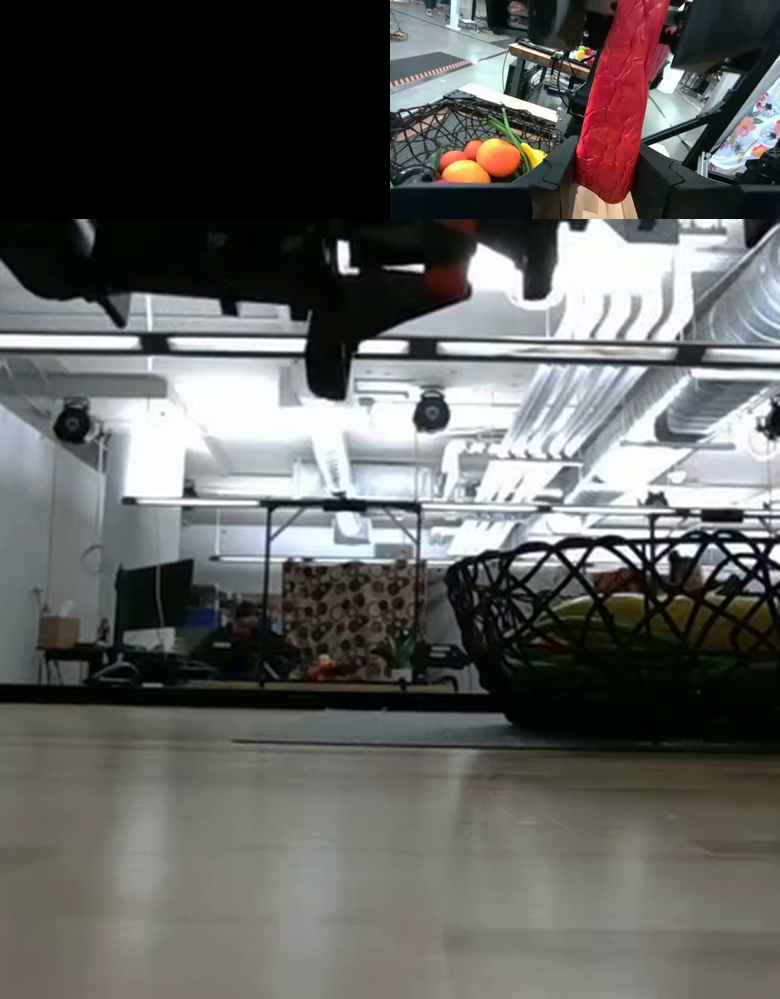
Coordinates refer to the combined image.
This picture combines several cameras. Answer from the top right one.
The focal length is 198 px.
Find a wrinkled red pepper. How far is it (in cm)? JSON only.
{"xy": [618, 98], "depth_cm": 8.0}
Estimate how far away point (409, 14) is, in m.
4.063
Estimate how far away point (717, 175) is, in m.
0.652
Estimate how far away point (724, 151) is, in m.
2.552
